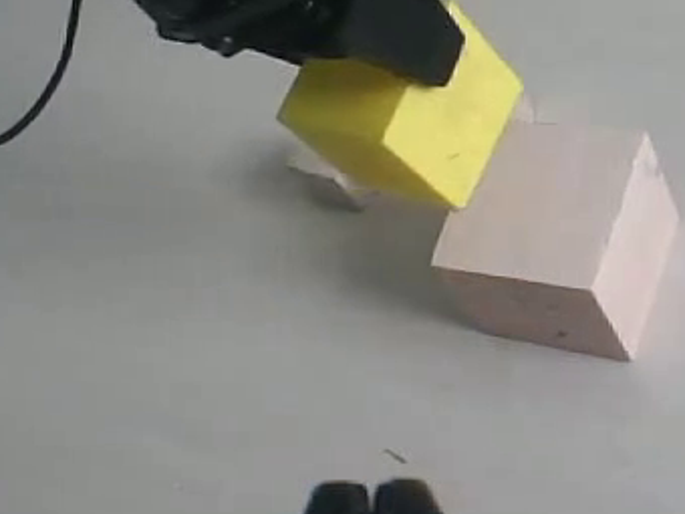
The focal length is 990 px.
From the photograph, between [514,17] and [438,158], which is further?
[514,17]

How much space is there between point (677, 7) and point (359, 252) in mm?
228

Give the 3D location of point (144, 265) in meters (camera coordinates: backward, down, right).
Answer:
(-0.660, 0.005, -0.131)

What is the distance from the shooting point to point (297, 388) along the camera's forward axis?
556mm

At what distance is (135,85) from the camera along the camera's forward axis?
75.4 cm

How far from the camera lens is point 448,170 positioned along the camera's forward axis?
1.361 feet

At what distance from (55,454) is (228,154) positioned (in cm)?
22.4

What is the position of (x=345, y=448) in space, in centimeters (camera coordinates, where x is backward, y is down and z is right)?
(-52.4, 10.1, 0.2)

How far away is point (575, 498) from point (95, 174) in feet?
1.408

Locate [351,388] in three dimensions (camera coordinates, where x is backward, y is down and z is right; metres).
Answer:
(-0.540, 0.072, 0.005)

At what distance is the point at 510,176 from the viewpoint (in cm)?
46.3

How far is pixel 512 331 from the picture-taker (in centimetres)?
49.8

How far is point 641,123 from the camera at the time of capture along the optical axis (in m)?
0.539

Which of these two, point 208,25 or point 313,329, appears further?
point 313,329

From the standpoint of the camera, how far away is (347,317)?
1.850ft

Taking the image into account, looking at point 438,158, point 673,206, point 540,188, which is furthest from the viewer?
point 673,206

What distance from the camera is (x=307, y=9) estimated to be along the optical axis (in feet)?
1.115

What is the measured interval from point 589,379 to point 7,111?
1.774ft

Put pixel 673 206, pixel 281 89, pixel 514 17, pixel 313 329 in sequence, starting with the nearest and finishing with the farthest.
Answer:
pixel 673 206 < pixel 313 329 < pixel 514 17 < pixel 281 89

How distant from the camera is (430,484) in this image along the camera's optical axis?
0.491 m

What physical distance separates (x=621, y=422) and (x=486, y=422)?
0.218 feet

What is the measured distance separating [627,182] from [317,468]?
0.220 metres

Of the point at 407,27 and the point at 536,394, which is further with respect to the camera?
the point at 536,394
